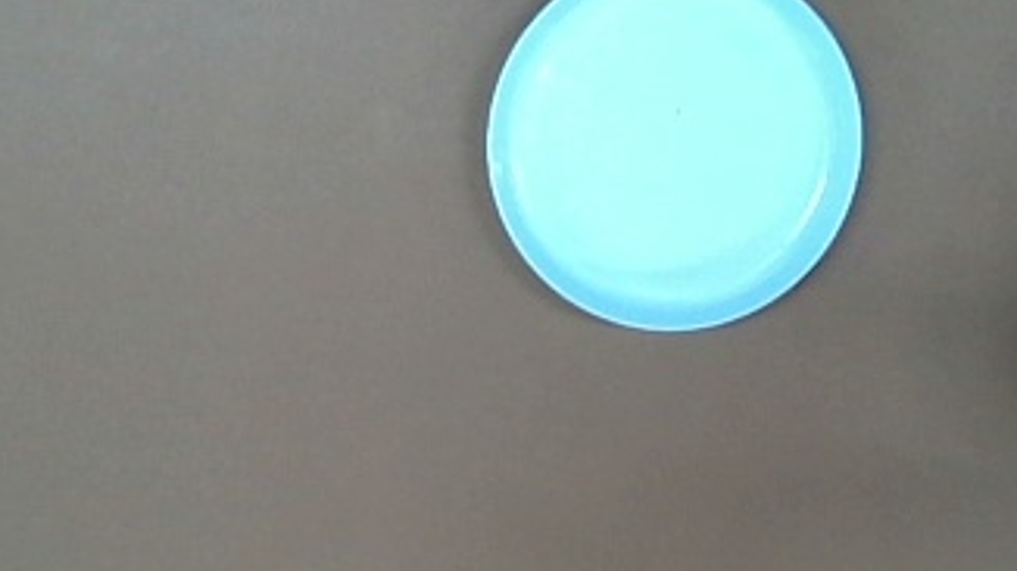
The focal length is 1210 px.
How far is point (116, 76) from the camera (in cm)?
62.2
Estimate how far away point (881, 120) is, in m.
0.610
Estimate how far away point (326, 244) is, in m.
0.637
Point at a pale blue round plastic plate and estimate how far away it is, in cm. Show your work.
Pixel: (681, 110)
Opposite edges: (488, 141), (862, 141)
Apparent size = 862 - 488 = 374 px
Physical size ≈ 18.6 cm
Distance = focal length · physical size / apparent size = 1210 · 18.6 / 374 = 60.2 cm
